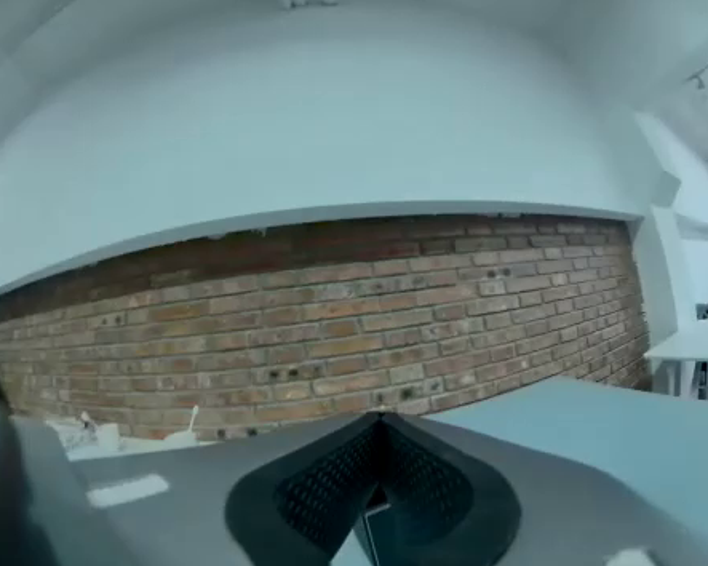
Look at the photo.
Q: For my depth test, please say which of the surface at (494,363) and the surface at (588,450) is the farther object.
[a] the surface at (588,450)
[b] the surface at (494,363)
A: b
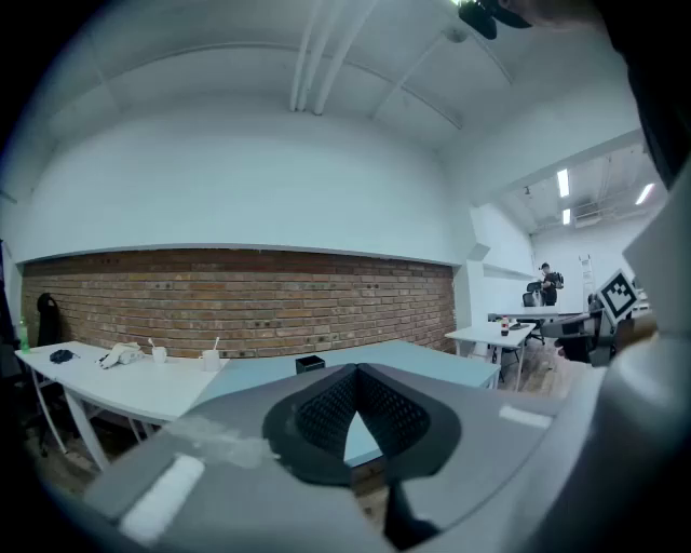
Q: For my depth test, please say which of the surface at (203,346) and the surface at (481,290) is the farther object.
[a] the surface at (481,290)
[b] the surface at (203,346)
A: a
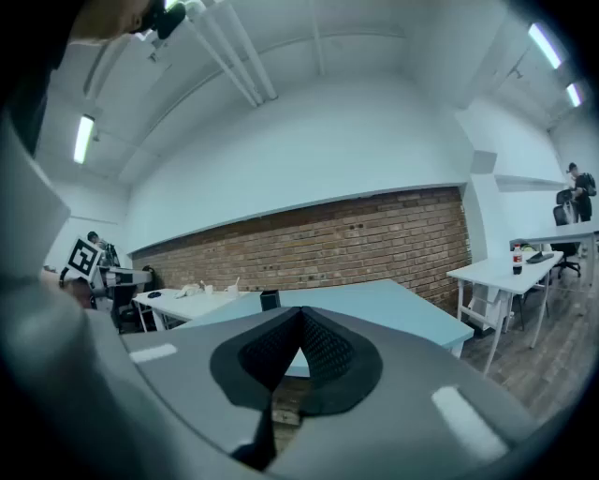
Q: For my depth test, please say which of the surface at (322,259) and the surface at (201,144) is the farther object.
[a] the surface at (322,259)
[b] the surface at (201,144)
A: b
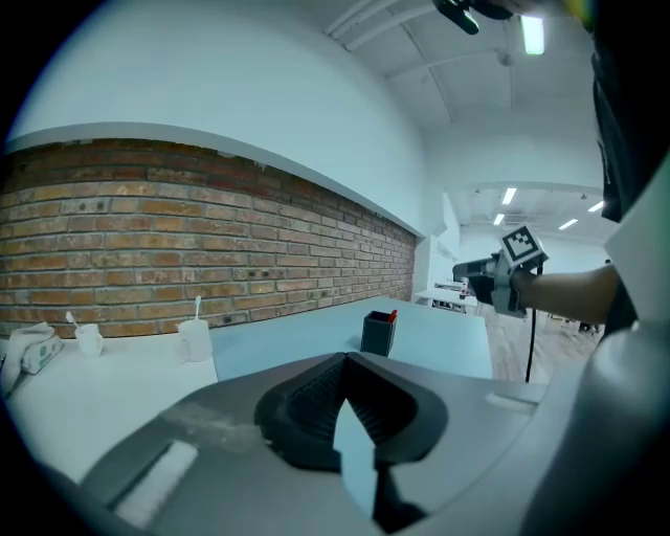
Q: For my depth test, please say which of the surface at (473,219) and the surface at (373,229) is the farther object.
[a] the surface at (473,219)
[b] the surface at (373,229)
A: a
